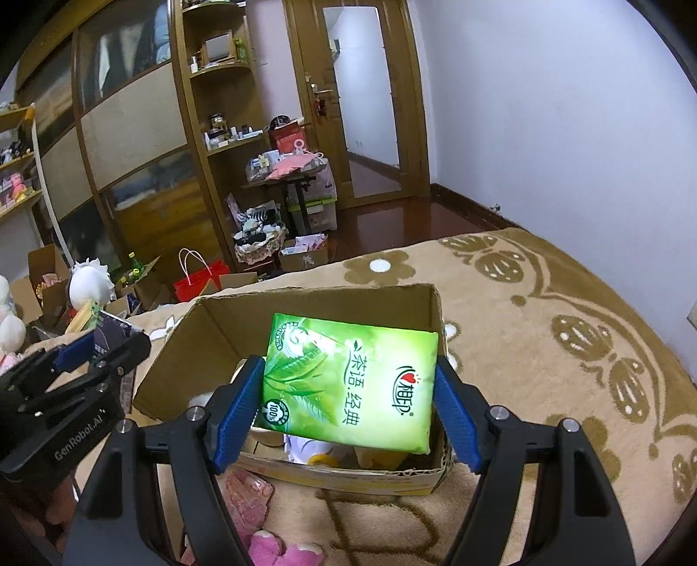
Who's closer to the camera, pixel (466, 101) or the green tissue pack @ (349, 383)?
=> the green tissue pack @ (349, 383)
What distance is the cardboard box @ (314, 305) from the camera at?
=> 9 in
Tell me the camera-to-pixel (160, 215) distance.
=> 47 in
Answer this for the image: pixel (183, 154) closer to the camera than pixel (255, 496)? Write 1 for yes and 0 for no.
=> 0
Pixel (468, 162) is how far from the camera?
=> 60 in
